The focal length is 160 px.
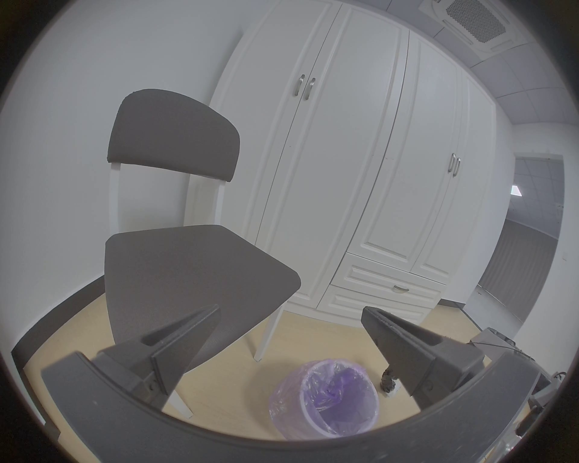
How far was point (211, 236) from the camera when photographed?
0.429m

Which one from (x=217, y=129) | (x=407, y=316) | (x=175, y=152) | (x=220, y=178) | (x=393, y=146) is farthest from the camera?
(x=407, y=316)

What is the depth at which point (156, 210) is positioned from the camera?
2.278 feet

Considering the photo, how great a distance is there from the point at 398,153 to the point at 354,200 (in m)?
0.289

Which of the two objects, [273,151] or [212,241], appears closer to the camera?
[212,241]

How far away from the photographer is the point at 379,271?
69.2 cm

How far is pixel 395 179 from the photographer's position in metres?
0.570

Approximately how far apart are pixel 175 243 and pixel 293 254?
0.487 meters

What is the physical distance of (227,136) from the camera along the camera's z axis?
0.430 metres

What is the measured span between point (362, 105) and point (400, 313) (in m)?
1.125

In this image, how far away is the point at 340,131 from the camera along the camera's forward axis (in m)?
0.538

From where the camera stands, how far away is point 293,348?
606 mm

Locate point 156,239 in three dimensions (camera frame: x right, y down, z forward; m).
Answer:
(-0.320, 0.017, 0.307)

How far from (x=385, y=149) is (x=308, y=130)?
328mm

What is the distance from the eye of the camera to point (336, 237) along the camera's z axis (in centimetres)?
66.6

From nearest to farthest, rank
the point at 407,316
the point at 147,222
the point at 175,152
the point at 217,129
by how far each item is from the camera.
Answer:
the point at 175,152 < the point at 217,129 < the point at 147,222 < the point at 407,316

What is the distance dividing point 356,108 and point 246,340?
1074 mm

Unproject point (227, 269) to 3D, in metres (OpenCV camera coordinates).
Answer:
(-0.131, 0.079, 0.317)

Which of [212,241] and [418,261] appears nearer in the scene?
[212,241]

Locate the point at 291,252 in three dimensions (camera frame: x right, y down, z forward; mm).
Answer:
(12, 89, 703)

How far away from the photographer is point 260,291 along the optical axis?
0.289 meters

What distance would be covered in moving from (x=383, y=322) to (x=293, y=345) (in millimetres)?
731

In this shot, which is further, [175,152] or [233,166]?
[233,166]
